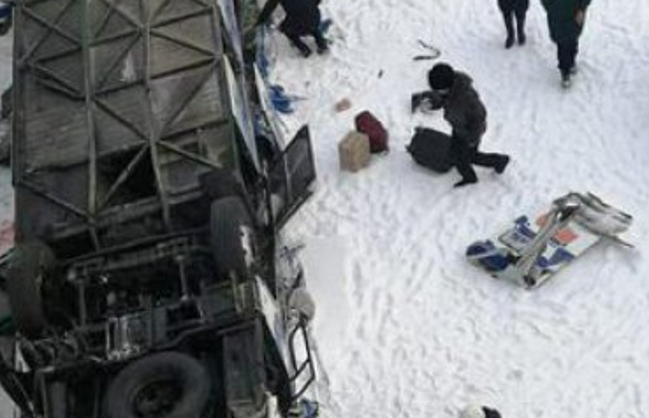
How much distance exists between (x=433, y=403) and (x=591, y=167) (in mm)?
3002

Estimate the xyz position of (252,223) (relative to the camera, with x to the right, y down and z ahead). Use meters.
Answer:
(-0.55, 0.11, 9.38)

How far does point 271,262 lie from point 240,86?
1.58m

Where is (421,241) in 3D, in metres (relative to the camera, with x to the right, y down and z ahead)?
(0.86, 0.29, 11.04)

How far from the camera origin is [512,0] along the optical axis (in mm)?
12462

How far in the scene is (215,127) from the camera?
9.84 meters

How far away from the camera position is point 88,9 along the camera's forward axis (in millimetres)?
10866

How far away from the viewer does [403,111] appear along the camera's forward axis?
12.4 m

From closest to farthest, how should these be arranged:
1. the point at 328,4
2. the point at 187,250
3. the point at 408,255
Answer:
the point at 187,250
the point at 408,255
the point at 328,4

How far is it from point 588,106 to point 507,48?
1324mm

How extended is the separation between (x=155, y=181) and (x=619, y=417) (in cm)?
393

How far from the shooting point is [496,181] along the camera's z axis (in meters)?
11.4

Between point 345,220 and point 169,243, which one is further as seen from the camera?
point 345,220

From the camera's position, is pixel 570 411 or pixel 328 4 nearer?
pixel 570 411

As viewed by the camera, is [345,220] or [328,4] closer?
[345,220]

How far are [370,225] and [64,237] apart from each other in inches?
119

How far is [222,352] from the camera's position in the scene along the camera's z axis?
876 cm

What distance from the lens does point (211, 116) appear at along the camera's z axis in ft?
32.4

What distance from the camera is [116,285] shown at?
9.41 metres

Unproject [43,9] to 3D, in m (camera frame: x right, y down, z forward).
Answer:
(-2.57, -1.82, 11.14)

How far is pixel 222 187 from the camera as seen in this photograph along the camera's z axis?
9247mm

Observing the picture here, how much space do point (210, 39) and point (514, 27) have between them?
154 inches

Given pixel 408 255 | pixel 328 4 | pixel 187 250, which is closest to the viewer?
pixel 187 250
